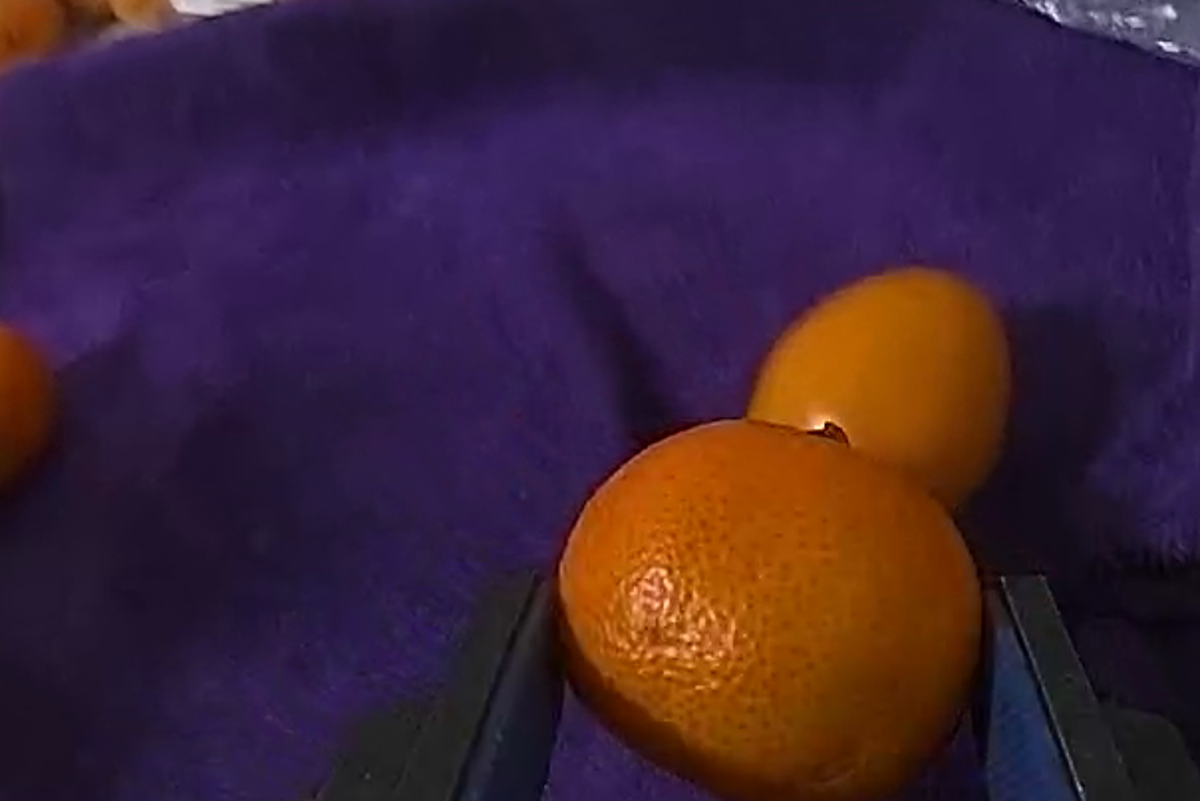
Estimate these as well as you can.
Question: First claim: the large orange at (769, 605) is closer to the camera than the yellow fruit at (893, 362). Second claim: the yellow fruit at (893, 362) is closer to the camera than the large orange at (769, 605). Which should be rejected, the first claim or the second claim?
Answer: The second claim

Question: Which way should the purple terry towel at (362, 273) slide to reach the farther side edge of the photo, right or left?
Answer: Right

